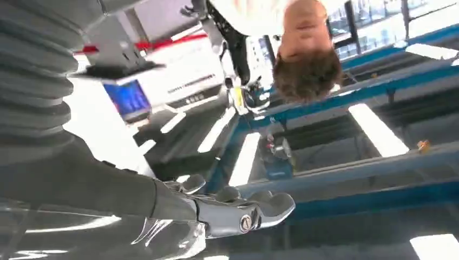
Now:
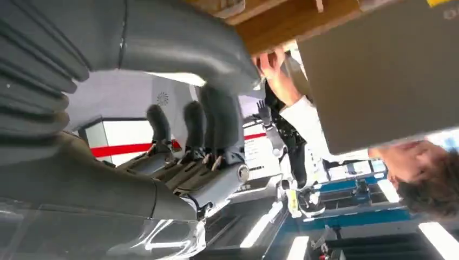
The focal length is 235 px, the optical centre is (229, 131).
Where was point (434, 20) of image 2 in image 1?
out of view
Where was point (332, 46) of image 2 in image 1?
out of view
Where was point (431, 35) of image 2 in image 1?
out of view
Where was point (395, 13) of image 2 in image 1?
out of view
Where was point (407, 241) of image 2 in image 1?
[340, 122]
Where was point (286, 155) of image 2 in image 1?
[227, 51]
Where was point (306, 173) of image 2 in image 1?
[249, 69]
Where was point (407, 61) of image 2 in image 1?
out of view
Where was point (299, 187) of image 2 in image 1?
[243, 84]
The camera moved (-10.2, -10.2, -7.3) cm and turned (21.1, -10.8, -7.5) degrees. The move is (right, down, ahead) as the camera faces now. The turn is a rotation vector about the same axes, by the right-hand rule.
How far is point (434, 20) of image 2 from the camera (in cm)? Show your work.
Match in image 1: out of view, so can't triangulate
Depth by eye ≈ 24.8 cm
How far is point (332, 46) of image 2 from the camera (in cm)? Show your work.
Match in image 1: out of view, so can't triangulate
Depth by eye ≈ 29.4 cm
